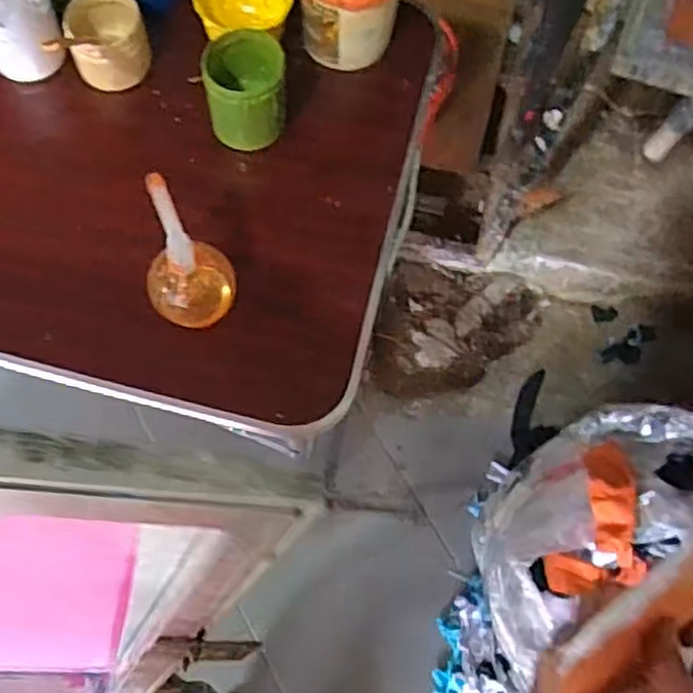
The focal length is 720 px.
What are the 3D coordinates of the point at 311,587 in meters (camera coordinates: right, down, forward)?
(-0.064, 0.439, 1.284)

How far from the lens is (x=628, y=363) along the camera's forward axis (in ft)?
5.101

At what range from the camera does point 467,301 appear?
5.157ft

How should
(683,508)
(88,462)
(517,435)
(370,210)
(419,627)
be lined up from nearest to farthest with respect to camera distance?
1. (88,462)
2. (370,210)
3. (683,508)
4. (419,627)
5. (517,435)

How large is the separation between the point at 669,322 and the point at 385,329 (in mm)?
567

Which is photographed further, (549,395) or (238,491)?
(549,395)

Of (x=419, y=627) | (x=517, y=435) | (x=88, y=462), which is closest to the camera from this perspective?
(x=88, y=462)

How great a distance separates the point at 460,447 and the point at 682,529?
479 mm

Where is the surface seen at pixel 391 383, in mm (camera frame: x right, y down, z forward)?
(89, 78, 1498)

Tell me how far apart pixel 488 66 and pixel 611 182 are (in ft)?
1.148

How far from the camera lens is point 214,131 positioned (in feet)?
2.826

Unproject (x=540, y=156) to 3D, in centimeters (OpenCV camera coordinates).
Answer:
(28.9, -28.4, 115.2)

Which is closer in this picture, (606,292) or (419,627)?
(419,627)

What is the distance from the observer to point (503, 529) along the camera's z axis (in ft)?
3.853

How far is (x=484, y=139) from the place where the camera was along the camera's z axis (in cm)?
155.6

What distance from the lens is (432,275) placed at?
1.585 metres

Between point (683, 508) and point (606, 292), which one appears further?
point (606, 292)

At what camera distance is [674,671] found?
1.247 ft

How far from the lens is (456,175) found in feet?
5.117

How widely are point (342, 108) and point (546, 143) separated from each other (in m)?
0.382

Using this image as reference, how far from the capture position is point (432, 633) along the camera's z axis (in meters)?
1.316

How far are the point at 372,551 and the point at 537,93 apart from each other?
33.69 inches

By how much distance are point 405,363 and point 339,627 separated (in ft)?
1.784
